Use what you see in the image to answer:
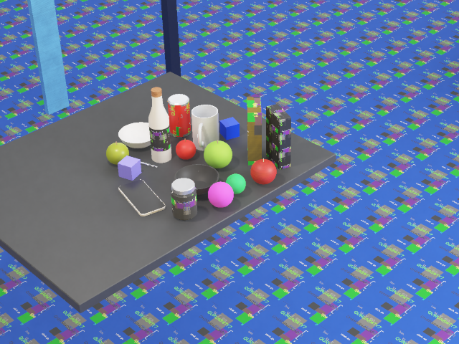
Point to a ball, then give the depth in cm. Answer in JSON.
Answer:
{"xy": [236, 183], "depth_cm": 245.3}

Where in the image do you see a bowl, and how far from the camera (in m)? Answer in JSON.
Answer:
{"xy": [199, 175], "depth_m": 2.545}

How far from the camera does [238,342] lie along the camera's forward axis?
124.41 inches

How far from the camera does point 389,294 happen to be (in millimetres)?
3350

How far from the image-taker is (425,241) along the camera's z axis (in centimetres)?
360.9

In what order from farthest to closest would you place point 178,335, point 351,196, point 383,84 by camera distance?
point 383,84
point 351,196
point 178,335

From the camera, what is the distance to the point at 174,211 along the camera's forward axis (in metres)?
2.384

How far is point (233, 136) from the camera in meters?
2.734

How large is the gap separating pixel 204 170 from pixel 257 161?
0.157 m

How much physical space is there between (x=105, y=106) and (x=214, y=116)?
470mm

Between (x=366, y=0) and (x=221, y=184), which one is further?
(x=366, y=0)

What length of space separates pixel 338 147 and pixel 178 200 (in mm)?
1976

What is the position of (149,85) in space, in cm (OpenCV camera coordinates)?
(-27.4, -29.6, 303.4)

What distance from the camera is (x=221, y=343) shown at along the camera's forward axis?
3156 millimetres

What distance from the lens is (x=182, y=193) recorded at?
2.341 metres

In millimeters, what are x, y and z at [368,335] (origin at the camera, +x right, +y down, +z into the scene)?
(497, 584, 3174)

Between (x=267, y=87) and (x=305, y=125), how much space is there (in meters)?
0.436

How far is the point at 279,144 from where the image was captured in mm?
2537

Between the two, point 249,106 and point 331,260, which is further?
point 331,260
